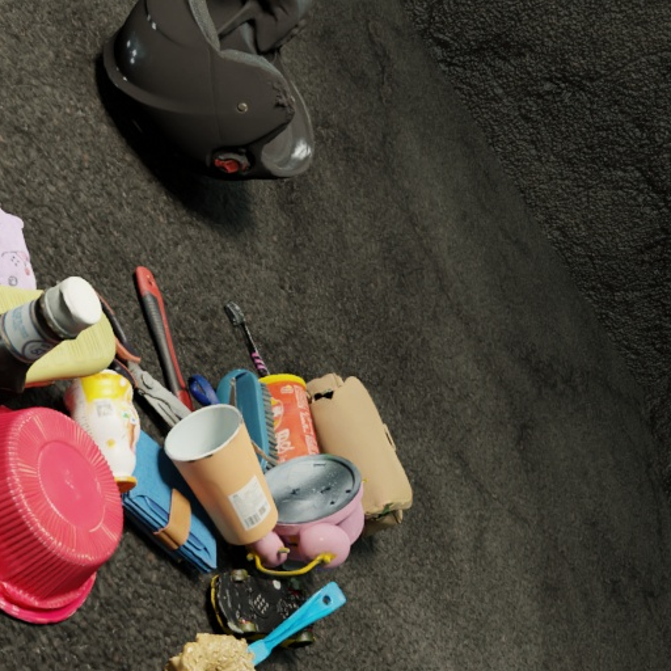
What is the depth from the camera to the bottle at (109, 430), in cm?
107.0
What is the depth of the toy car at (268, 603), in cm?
120.2
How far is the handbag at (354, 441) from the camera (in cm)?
145.4
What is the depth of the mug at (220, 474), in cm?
114.5
